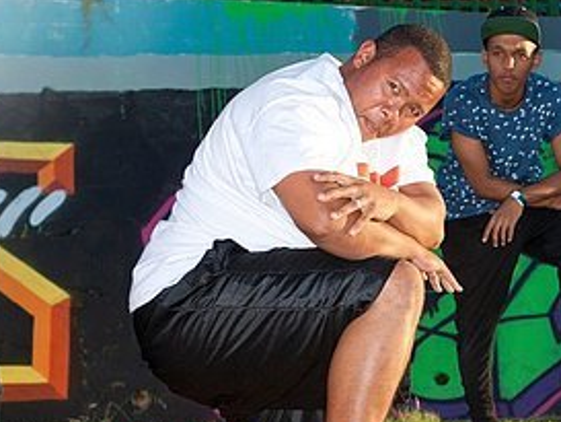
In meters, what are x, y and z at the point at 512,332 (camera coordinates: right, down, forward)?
(1.37, 0.72, 8.62)

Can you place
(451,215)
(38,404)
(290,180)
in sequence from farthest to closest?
(38,404), (451,215), (290,180)

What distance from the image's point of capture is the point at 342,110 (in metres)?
3.90

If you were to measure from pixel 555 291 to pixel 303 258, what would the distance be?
511cm

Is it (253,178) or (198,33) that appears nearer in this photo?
(253,178)

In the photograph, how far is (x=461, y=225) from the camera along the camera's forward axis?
5946mm

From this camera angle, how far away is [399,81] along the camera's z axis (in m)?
3.90

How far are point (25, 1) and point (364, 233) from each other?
5.12m

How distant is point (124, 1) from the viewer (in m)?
8.59

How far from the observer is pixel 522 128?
19.7 ft

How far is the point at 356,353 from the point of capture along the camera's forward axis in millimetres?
3710

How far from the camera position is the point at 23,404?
26.3 ft

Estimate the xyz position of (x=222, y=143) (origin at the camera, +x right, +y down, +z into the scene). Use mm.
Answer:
(-156, -185, 4025)

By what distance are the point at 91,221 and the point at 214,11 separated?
147 cm

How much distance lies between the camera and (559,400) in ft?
28.1

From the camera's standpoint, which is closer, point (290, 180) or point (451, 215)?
point (290, 180)

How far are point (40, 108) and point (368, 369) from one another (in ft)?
16.4

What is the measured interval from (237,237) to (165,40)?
15.8 ft

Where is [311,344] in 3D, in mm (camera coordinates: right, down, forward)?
(80, 348, 3820)

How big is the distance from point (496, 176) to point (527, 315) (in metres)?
2.83

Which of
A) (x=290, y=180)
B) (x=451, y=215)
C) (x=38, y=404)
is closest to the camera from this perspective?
(x=290, y=180)

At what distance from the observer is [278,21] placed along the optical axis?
28.9 feet
